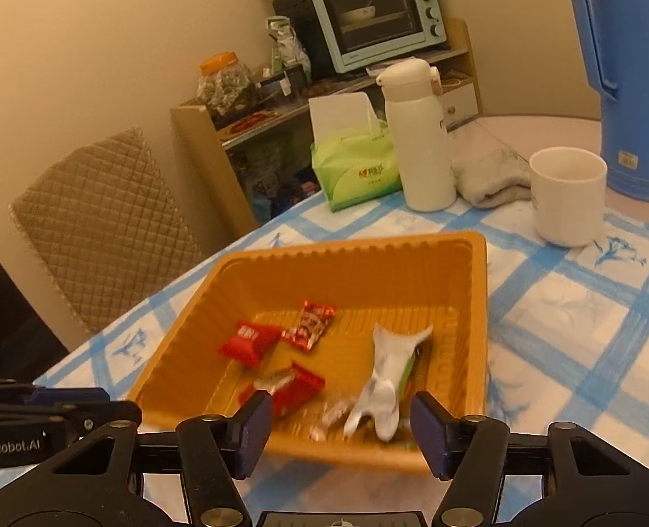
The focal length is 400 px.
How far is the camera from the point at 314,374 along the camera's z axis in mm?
326

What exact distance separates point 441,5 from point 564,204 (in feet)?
3.864

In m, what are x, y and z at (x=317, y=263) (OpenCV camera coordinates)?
(-0.006, 0.000, 0.396)

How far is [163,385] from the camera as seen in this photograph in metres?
0.327

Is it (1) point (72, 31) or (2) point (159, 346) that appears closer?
(2) point (159, 346)

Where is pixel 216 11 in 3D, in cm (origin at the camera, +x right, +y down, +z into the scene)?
(-35.3, -82.8, 112.3)

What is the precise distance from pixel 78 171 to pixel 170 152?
1.125 ft

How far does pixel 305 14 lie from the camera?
1.046m

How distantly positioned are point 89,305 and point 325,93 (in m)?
0.883

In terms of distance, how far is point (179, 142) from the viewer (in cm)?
123.4

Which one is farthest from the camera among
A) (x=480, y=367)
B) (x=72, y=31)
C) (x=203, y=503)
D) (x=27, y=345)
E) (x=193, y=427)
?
(x=27, y=345)

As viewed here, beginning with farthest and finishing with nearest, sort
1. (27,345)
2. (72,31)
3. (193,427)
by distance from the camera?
(27,345), (72,31), (193,427)

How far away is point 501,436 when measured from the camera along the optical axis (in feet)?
0.259

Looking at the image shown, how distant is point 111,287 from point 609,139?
1.188 metres

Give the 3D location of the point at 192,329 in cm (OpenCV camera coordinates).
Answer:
(-12.6, 6.1, 37.4)

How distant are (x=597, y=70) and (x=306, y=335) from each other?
0.432 meters

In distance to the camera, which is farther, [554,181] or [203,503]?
[554,181]

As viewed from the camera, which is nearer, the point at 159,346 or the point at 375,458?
the point at 375,458

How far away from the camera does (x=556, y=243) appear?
1.248ft

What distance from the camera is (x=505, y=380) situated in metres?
0.285

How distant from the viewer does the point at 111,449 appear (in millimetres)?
76

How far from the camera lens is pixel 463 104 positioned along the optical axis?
127.2 centimetres

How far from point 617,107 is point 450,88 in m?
0.933
